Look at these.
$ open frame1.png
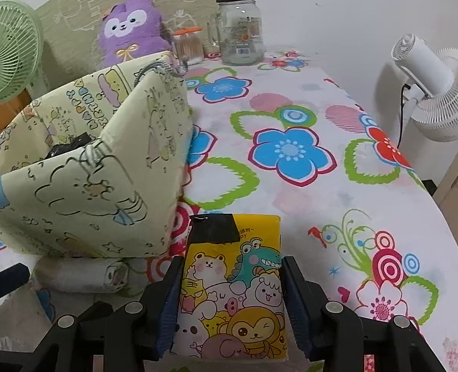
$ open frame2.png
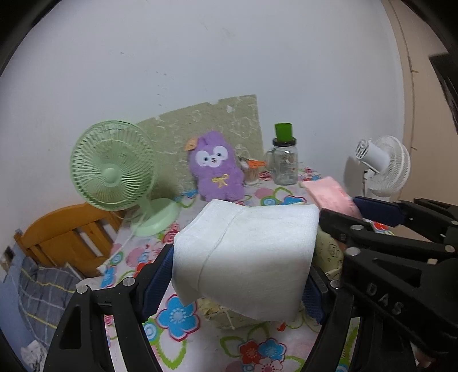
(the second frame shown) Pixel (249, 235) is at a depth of 4 inches.
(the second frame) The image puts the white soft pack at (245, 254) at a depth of 3 inches.
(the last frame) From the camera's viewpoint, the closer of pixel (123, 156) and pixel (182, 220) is pixel (123, 156).
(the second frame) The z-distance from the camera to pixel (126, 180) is 13 inches.
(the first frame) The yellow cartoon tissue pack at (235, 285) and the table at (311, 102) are 10 inches apart.
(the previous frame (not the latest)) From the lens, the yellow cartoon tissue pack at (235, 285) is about 4 inches away.
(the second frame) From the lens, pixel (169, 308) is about 10 inches away.
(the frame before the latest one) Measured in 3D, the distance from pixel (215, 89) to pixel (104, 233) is 11 inches.
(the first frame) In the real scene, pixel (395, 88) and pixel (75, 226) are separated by 32 inches, point to point.
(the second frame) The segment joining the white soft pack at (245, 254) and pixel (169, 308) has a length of 11 inches.
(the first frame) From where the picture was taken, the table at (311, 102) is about 11 inches away.
